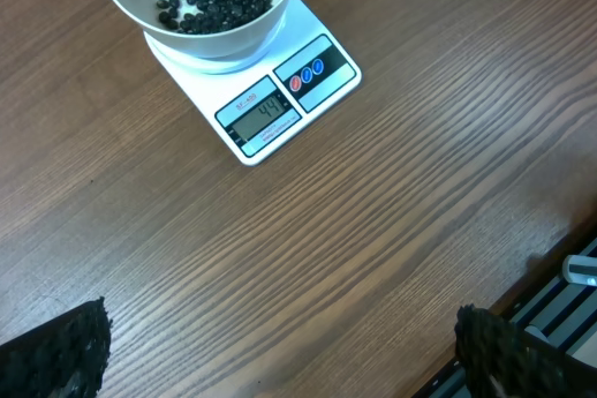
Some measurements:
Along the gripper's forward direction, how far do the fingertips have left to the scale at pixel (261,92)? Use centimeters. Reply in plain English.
It's 29.7 centimetres.
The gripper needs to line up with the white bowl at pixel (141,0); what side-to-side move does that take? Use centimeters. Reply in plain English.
Something like 13.7 centimetres to the left.
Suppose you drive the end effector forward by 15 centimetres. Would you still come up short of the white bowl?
Yes
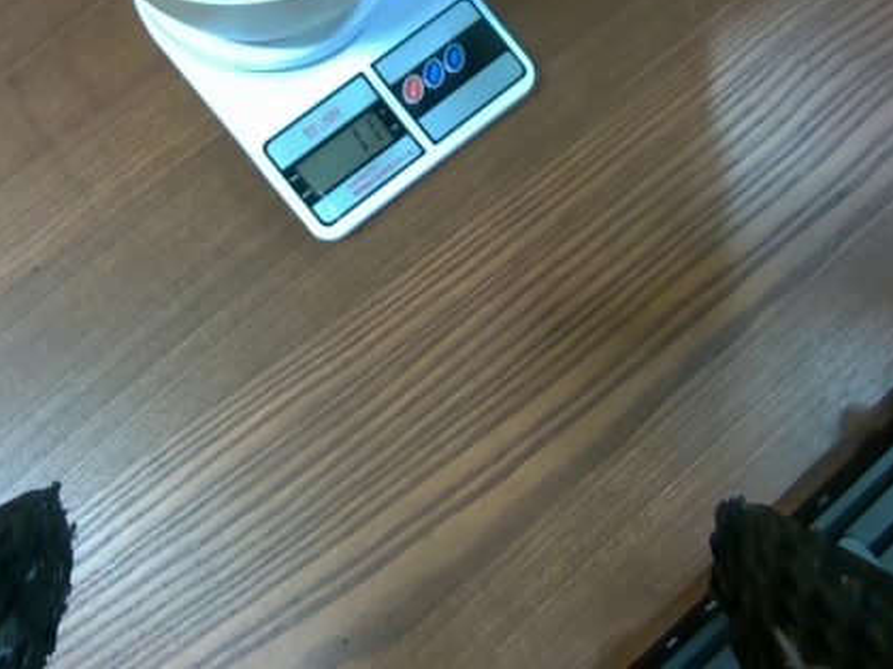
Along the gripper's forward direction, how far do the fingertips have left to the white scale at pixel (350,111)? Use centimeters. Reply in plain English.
It's 29.5 centimetres.
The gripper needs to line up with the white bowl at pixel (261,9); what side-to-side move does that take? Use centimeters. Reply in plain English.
Something like 6.1 centimetres to the left.
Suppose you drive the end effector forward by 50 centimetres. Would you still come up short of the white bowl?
No
